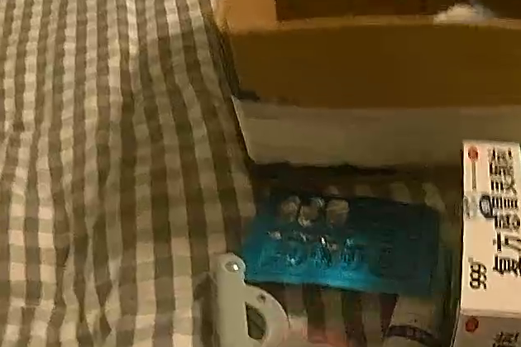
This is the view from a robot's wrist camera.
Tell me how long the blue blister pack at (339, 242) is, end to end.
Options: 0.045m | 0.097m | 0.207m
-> 0.097m
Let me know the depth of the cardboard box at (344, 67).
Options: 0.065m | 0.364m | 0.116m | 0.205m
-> 0.205m
